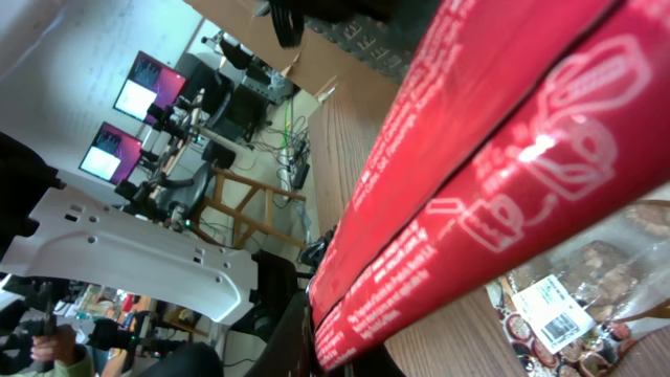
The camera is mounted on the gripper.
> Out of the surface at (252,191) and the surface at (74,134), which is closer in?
Pretty sure it's the surface at (252,191).
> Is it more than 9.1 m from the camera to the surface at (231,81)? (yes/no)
no
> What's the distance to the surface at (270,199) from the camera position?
Around 2.34 m.
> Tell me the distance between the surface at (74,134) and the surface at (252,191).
2.33 m
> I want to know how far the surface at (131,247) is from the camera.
Estimated at 0.28 m.
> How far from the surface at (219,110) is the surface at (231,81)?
About 0.35 m, straight-line.
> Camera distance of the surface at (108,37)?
Depth: 3.28 m.
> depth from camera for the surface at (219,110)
About 3.67 m from the camera.
